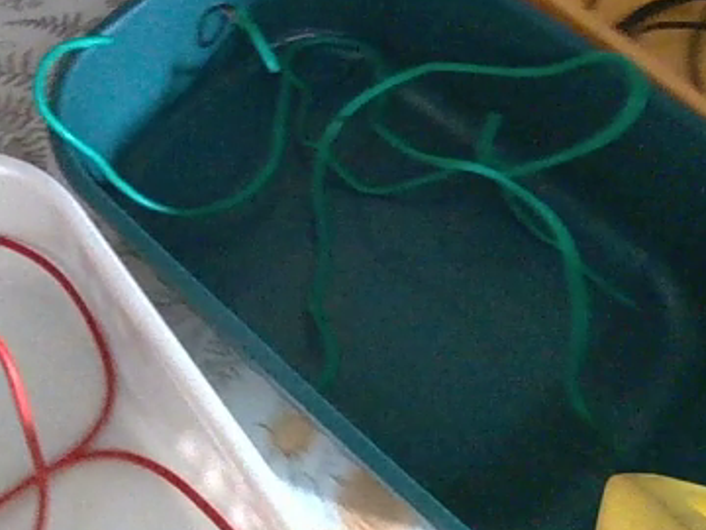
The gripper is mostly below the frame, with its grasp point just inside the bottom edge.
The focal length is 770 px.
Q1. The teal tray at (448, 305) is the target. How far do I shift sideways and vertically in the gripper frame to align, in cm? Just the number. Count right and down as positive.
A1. 6.7, 7.6

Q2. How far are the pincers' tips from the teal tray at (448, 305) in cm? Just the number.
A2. 20.7

